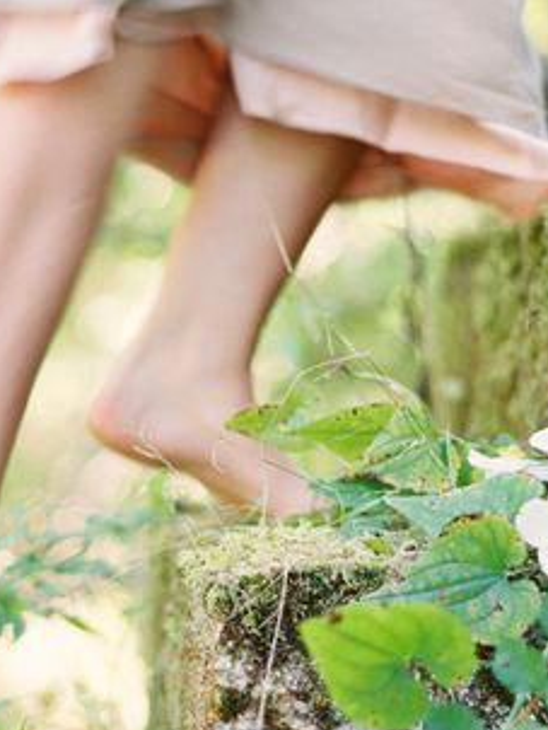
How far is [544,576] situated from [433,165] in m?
0.74

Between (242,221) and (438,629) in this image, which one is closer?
(438,629)

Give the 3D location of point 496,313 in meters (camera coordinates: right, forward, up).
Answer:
(0.29, 2.26, 0.07)

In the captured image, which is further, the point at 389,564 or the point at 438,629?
the point at 389,564

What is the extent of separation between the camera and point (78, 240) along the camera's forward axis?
159 cm

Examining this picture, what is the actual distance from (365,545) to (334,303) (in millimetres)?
2829

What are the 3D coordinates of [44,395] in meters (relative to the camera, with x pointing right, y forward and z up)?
(-0.94, 6.91, -0.12)

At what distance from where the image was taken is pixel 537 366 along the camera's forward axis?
1.90m

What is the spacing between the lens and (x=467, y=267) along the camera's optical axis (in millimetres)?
2495

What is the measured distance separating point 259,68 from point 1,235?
34 cm

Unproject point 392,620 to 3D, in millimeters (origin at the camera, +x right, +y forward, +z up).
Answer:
(71, 1004, -152)

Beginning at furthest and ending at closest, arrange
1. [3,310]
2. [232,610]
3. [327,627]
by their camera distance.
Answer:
1. [3,310]
2. [232,610]
3. [327,627]

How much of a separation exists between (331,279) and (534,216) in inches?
86.6

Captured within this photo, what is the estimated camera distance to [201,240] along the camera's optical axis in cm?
178

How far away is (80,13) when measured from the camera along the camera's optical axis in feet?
5.10

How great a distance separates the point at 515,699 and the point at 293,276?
2.37 feet

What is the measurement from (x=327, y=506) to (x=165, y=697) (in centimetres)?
42

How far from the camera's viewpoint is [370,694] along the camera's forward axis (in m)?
1.01

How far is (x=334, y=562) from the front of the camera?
1.25 metres

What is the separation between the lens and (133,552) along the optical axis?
2.65 meters

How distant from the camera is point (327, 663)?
100 cm

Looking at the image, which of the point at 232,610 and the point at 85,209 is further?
the point at 85,209

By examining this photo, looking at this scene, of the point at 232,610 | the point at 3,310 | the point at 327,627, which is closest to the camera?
the point at 327,627
